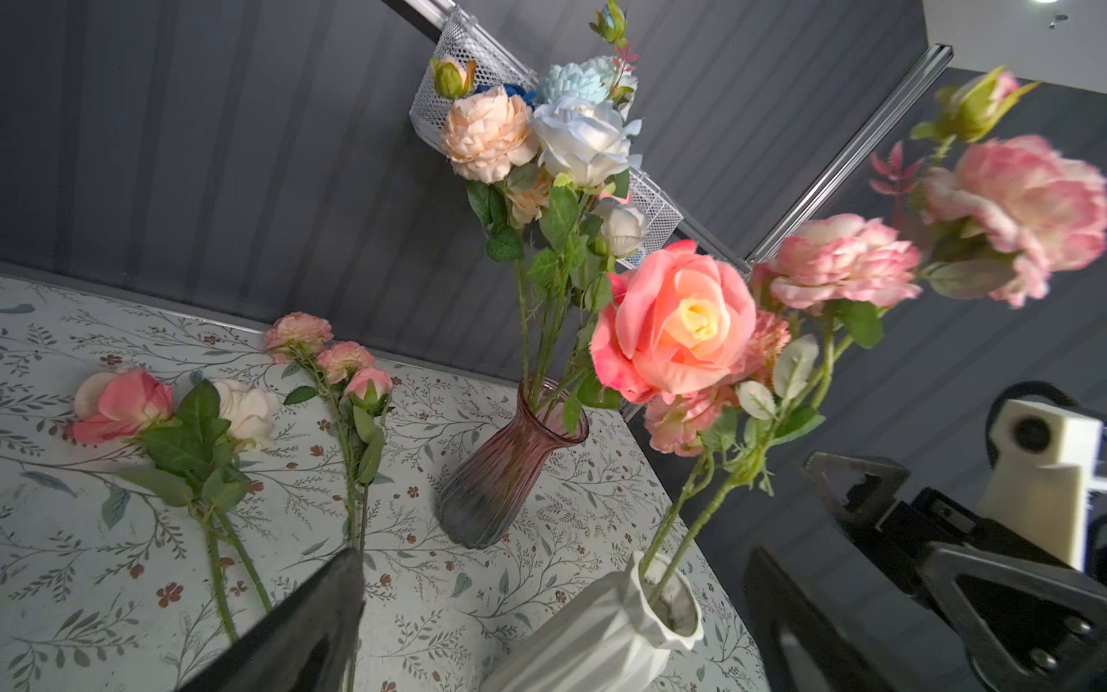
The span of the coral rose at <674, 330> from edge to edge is 8 cm.
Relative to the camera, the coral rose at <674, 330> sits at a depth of 19 cm.
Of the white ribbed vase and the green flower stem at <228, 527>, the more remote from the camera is the green flower stem.
